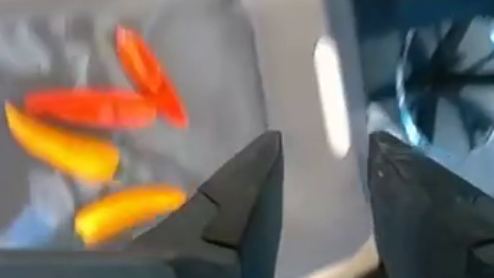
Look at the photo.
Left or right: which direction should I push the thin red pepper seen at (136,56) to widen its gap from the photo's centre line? left
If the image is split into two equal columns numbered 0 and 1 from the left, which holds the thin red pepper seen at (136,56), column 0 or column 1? column 0
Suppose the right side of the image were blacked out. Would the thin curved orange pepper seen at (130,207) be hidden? no
